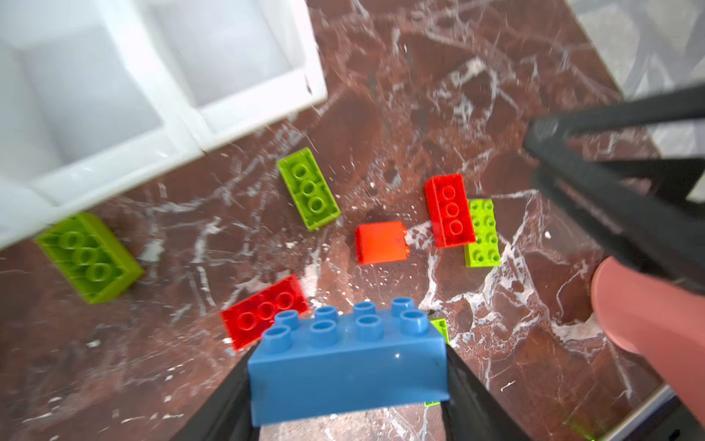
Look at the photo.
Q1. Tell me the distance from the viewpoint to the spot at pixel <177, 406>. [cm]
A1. Roughly 20.1 centimetres.

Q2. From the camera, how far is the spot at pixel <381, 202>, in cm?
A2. Roughly 25.1 centimetres.

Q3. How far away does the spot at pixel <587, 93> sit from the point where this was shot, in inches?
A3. Roughly 12.1 inches.

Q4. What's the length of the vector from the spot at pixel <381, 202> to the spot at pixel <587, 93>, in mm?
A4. Roughly 300 millimetres.

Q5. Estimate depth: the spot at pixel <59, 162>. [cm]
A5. Roughly 21.2 centimetres.

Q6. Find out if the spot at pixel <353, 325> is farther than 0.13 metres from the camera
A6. No.

